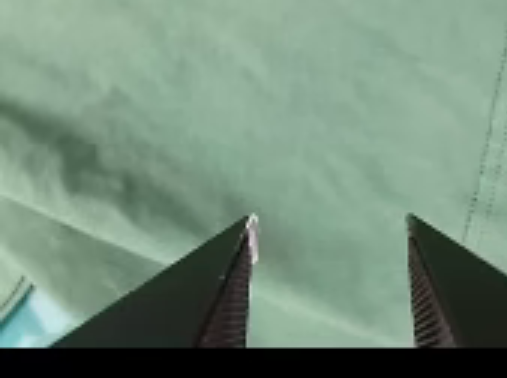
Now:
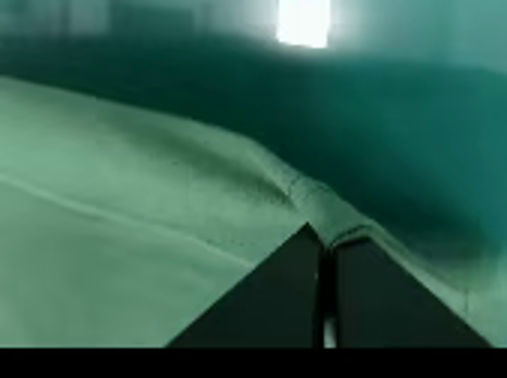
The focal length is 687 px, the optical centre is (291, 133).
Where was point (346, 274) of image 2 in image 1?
on the gripper
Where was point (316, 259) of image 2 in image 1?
on the gripper
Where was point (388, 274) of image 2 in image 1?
on the gripper
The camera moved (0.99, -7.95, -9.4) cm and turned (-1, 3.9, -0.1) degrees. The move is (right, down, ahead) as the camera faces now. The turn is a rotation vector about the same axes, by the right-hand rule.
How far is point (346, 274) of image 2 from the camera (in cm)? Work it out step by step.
Match in image 1: it moves with the camera, so can't triangulate
Estimated depth ~ 13.3 cm
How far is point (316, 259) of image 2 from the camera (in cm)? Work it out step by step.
Match in image 1: it moves with the camera, so can't triangulate
Estimated depth ~ 14.0 cm
